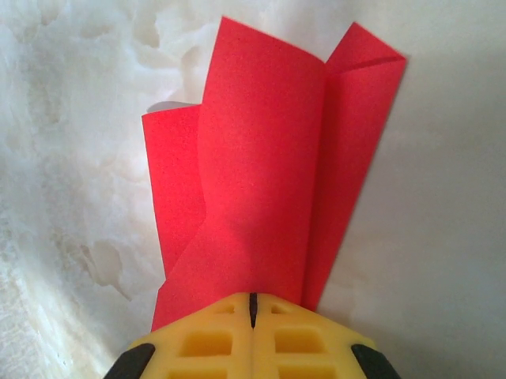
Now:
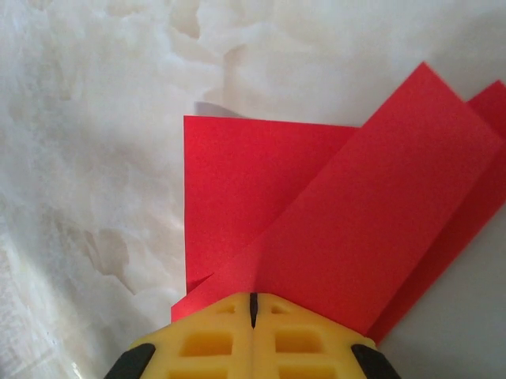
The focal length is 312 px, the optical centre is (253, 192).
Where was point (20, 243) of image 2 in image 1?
[27, 268]
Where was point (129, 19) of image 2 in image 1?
[100, 39]
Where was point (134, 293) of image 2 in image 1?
[129, 299]
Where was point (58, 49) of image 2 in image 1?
[44, 77]
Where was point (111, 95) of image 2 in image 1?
[92, 111]
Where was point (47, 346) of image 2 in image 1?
[58, 368]
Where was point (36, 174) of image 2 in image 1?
[35, 198]
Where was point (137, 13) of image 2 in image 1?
[106, 32]
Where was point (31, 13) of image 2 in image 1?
[18, 48]
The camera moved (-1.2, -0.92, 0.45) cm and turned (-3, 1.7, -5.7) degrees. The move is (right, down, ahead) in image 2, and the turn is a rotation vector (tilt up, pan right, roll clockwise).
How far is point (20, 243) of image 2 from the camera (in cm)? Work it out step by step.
Same point in image 1: (27, 268)
Lens distortion: small
Corrected for the turn = (27, 268) rotated by (3, -1.7, 5.7) degrees = (9, 229)
Disparity in y = 229 - 243 = -14 px
Pixels from centre = 229 - 192 = 37 px
Depth = (focal length · move down - pixels from centre · move ahead) / disparity = (312 · (-0.92) - 37 · 0.45) / (-14) = (-287.04 - 16.65) / (-14) = -303.69 / (-14) = 21.7 cm
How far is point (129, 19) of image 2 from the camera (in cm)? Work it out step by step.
Same point in image 1: (100, 39)
Lens distortion: small
Corrected for the turn = (100, 39) rotated by (3, -1.7, 5.7) degrees = (101, 0)
Disparity in x = 101 - 129 = -28 px
Pixels from centre = 101 - 253 = -152 px
Depth = (focal length · move right - pixels from centre · move ahead) / disparity = (312 · (-1.2) - (-152) · 0.45) / (-28) = (-374.4 - (-68.4)) / (-28) = -306 / (-28) = 10.9 cm
